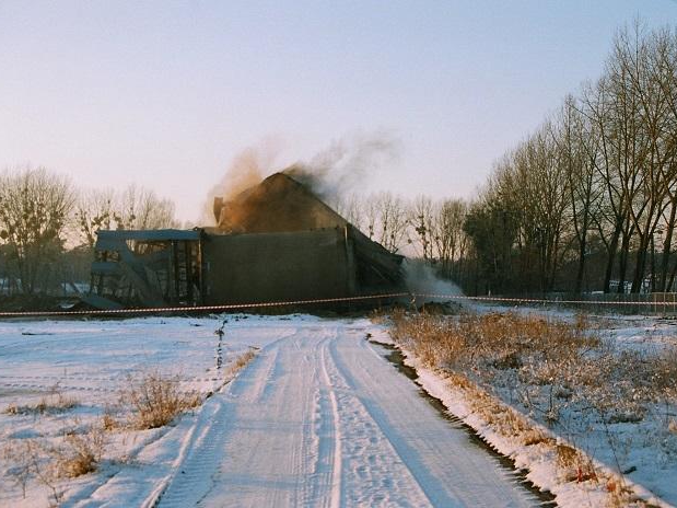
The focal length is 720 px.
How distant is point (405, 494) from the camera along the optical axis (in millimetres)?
5851

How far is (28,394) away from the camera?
1179 centimetres

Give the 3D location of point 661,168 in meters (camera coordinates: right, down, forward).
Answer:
(16.47, -4.38, 37.03)

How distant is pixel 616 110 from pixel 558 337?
29558mm

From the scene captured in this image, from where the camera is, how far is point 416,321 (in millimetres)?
22122

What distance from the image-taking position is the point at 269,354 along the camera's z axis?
57.5ft

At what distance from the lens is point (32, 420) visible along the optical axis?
9.34m

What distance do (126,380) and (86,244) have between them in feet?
199

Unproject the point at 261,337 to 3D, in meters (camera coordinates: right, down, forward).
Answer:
(-2.51, 2.74, 23.67)

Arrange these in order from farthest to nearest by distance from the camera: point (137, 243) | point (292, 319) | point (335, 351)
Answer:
point (137, 243), point (292, 319), point (335, 351)

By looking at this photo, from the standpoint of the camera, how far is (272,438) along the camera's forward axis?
26.1ft

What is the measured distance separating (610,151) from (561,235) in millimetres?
12565

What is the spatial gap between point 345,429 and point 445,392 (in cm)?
308

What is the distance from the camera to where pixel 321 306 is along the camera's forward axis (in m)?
39.5

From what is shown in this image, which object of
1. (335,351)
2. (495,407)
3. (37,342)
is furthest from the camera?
(37,342)

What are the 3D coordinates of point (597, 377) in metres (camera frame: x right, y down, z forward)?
(3.69, 1.75, 10.33)

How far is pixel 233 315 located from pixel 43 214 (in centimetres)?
3297

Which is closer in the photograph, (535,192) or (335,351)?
(335,351)

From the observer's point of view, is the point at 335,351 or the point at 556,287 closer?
the point at 335,351

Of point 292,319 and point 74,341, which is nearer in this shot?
point 74,341

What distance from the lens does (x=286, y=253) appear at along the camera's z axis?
129ft

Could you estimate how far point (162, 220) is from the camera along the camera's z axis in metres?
76.3

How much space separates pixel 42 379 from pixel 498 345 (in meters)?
8.93
